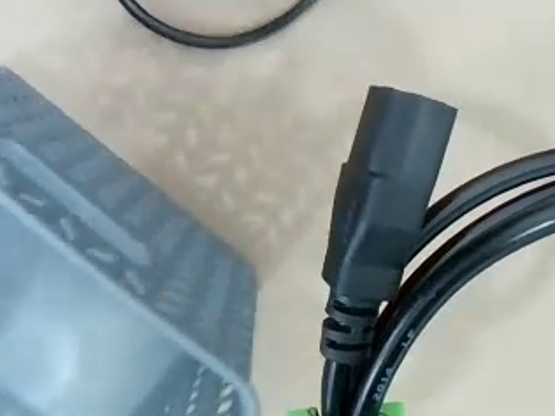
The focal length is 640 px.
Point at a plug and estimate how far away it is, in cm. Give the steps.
Position in the image: (389, 176)
Endpoints: (350, 298), (414, 96)
Size in pixels = sqrt((414 - 350)**2 + (298 - 96)**2) = 212 px
Actual size ~ 3.8 cm
Distance from the camera = focal length * actual size / size in pixels = 640 * 3.8 / 212 = 11.5 cm
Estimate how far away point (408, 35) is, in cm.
30.2
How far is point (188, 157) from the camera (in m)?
0.319
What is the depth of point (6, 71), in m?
0.291
